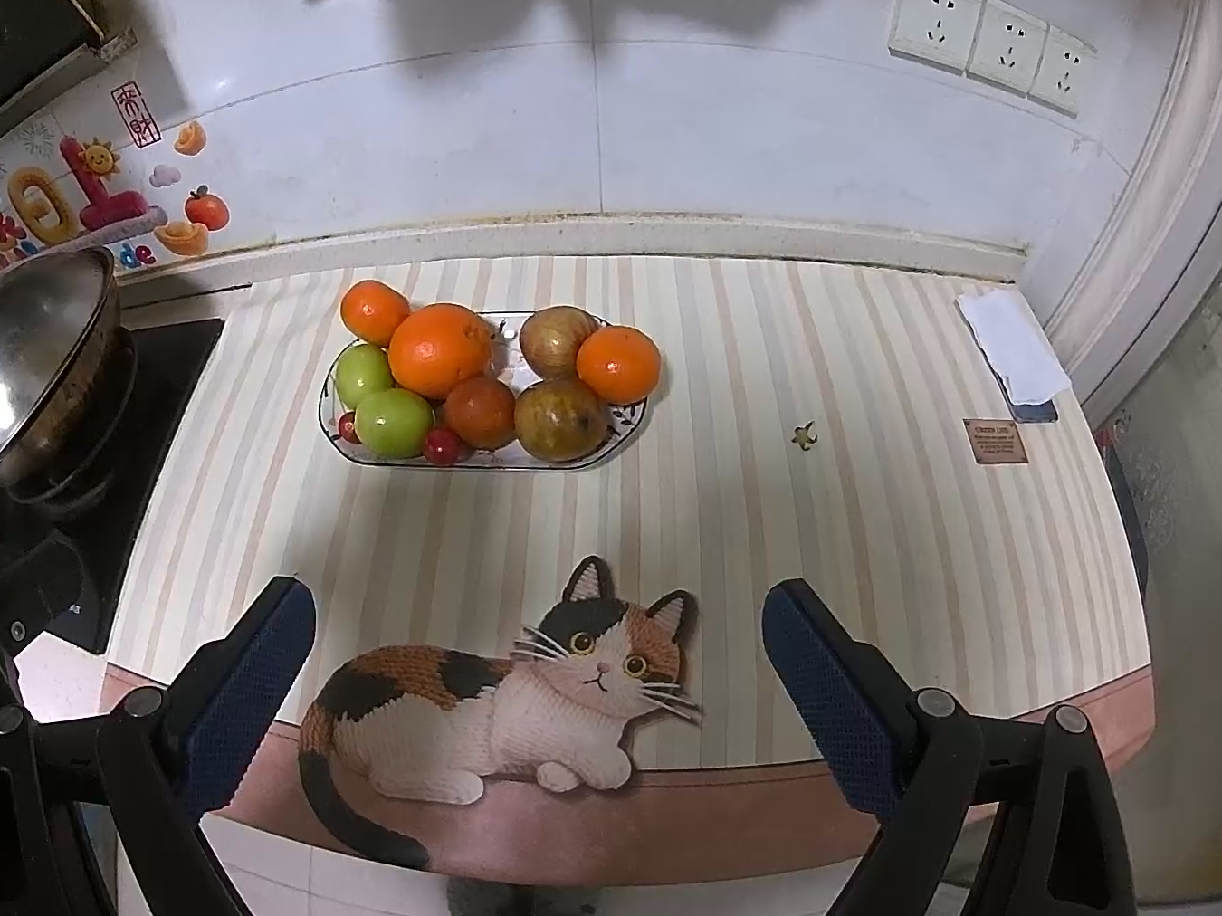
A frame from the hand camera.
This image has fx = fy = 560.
Q: Exceeds 10 cm in width: the green apple at pixel (392, 420)? Return a boolean.
A: False
Q: The green apple at pixel (392, 420) is how far from the camera? Tell me briefly.
A: Estimated at 40.7 cm.
